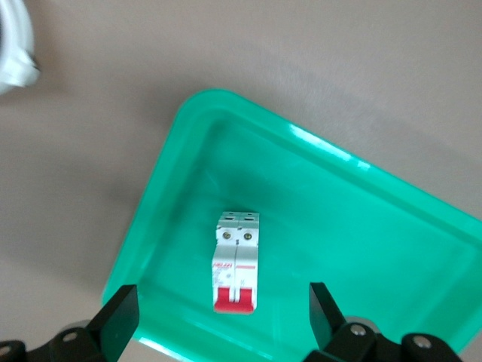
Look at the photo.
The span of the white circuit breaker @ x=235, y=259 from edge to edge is 3.5 centimeters.
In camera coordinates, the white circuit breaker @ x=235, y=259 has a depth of 22.7 centimeters.
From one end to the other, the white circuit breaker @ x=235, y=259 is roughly 8.8 centimeters.
